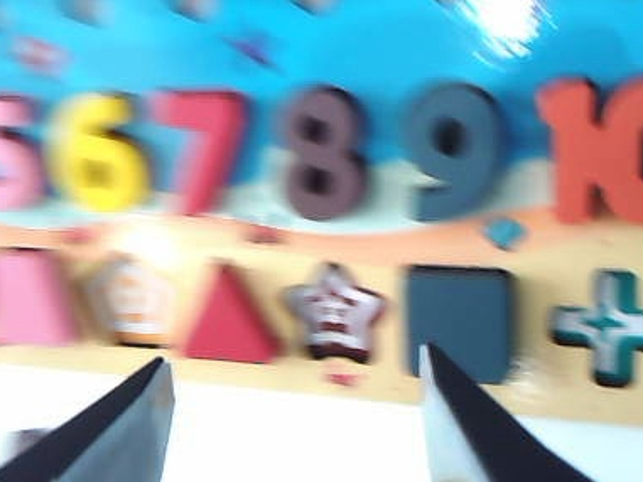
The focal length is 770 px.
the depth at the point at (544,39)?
The point at (544,39) sits about 20.4 centimetres away.
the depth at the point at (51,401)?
The point at (51,401) sits about 28.9 centimetres away.
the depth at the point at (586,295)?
The point at (586,295) sits about 22.2 centimetres away.
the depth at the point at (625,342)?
The point at (625,342) sits about 22.3 centimetres away.
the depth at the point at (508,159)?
The point at (508,159) sits about 21.6 centimetres away.
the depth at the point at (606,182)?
The point at (606,182) sits about 20.4 centimetres away.
